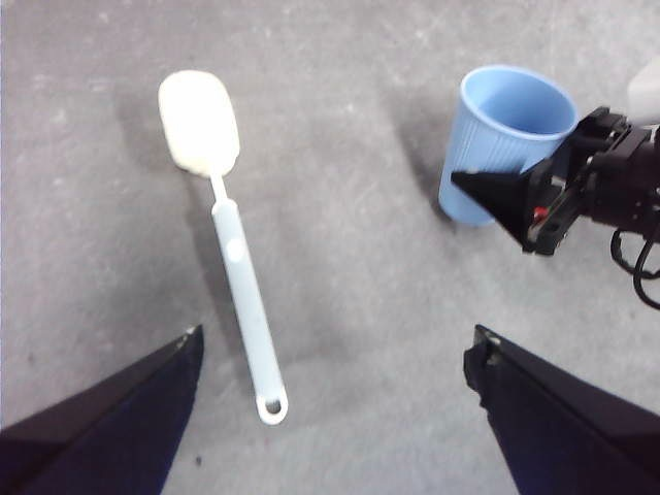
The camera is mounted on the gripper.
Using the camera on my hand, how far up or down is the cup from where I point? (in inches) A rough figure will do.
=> Looking through the wrist camera, the vertical separation between the gripper's forward line and the cup is 1 in up.
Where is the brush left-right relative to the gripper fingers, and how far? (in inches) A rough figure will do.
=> The lateral move that lines the hand up with the brush is 3 in to the left.
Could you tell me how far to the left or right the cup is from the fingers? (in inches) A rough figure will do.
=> The arm's lateral step to align the jaws with the cup is 5 in to the right.
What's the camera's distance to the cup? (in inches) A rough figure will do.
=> The cup has a depth from the camera of 13 in.
